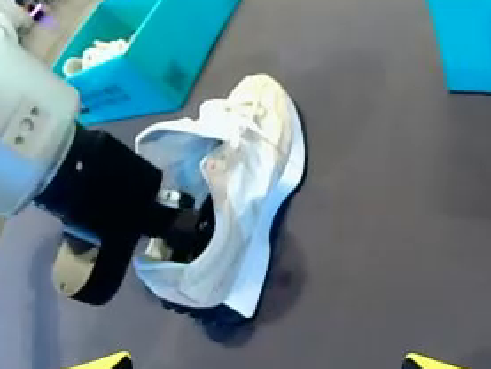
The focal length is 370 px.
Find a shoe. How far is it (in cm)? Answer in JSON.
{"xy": [241, 188], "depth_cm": 34.2}
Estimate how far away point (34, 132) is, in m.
0.171
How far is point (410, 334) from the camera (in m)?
0.288
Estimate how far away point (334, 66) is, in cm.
45.1
